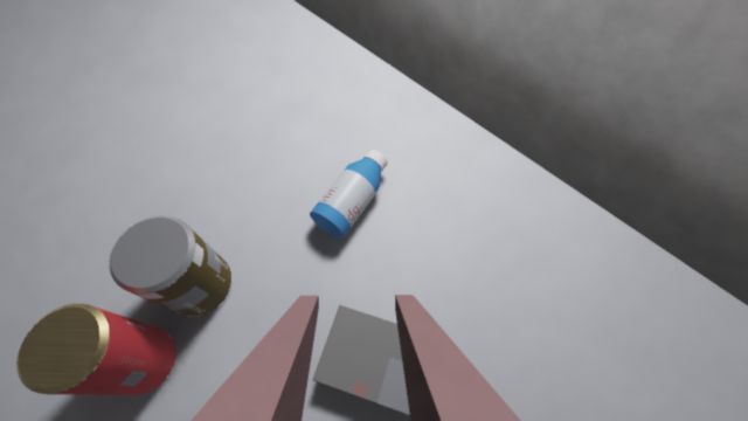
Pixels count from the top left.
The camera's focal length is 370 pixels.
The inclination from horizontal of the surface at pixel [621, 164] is 90 degrees.
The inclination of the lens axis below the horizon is 63 degrees.
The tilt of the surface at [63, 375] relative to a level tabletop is 1 degree.
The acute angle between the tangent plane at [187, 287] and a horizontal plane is 90 degrees.
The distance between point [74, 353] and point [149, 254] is 0.088 m.
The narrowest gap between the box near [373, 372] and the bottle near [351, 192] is 0.079 m.
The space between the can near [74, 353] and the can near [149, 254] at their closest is 0.020 m.
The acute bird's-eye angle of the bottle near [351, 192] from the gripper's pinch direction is 57 degrees.
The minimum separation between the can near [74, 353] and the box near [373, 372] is 0.147 m.
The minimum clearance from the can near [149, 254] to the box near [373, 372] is 0.126 m.
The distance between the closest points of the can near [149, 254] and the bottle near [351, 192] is 0.108 m.
